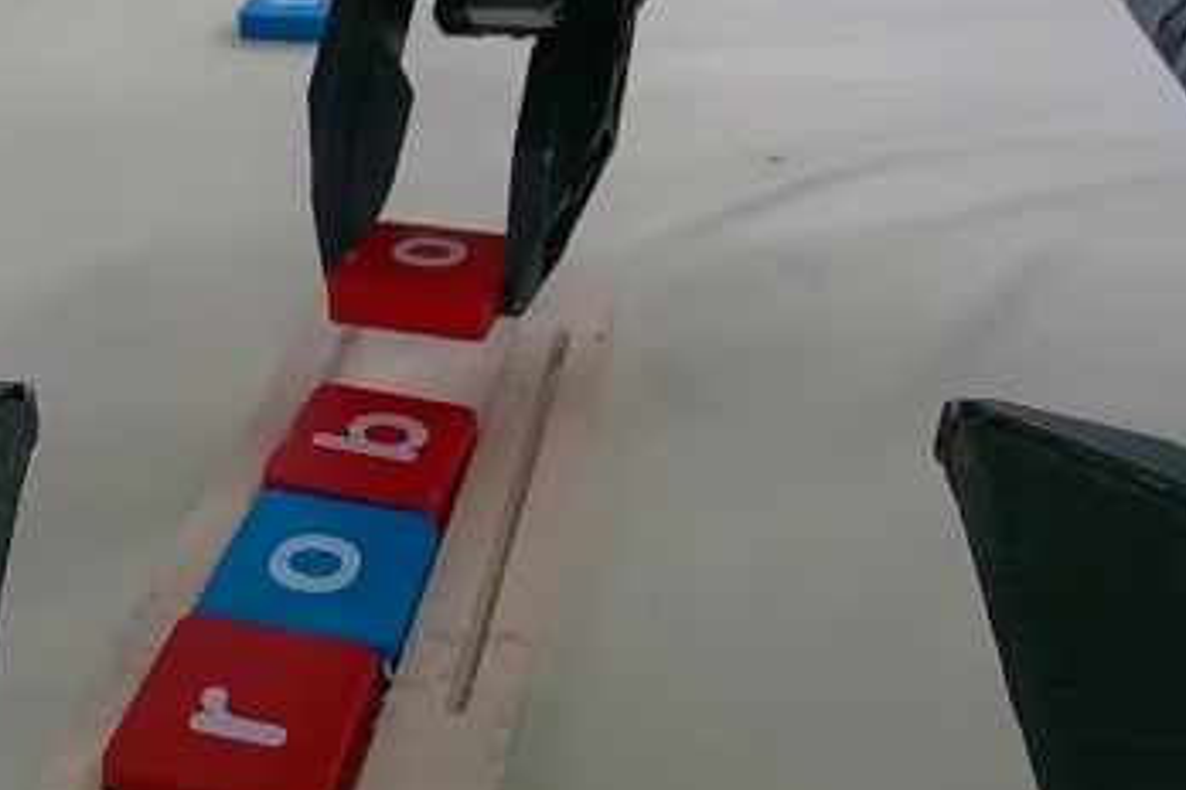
(1) If the robot turned its wrist camera as little as possible so that the red block at (247, 723) just slipped out of view, would it turn left or right?
Solution: Right
(2) Would the centre of the photo get closer to the red block at (247, 723) if the red block at (247, 723) were nudged slightly leftward?
Solution: No
(3) Mirror this picture across its horizontal midline: is the blue block at (315, 566) now right or left of centre?
Solution: Left
